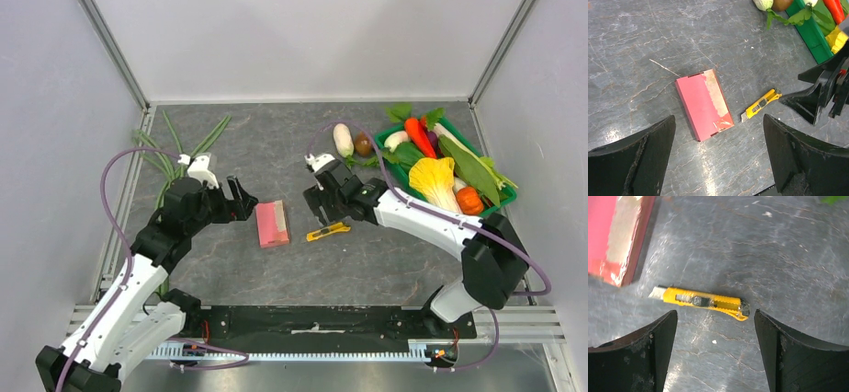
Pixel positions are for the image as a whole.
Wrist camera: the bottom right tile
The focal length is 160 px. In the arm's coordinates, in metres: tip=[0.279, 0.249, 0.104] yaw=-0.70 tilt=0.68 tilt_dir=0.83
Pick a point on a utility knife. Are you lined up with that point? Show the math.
Utility knife: at (700, 301)
Where the gripper would land if lowered straight down: (713, 295)
Gap right in the image: about -0.020 m
Gap up in the image: about -0.009 m
Image right, in the arm's axes = (cos(yaw), sin(yaw)) = (cos(-0.70), sin(-0.70)) = (0.765, -0.644)
Image up, in the arm's axes = (-sin(yaw), cos(yaw)) = (0.644, 0.765)
Move = gap right * image right + gap up * image up = -0.020 * (0.765, -0.644) + (-0.009) * (0.644, 0.765) = (-0.021, 0.006) m
Goal = tip + move = (0.279, 0.249) + (-0.021, 0.006) = (0.258, 0.255) m
Distance to move = sqrt((-0.021)^2 + 0.006^2) = 0.022 m
Lined up (within 0.02 m)? 0.022 >= 0.02, so no
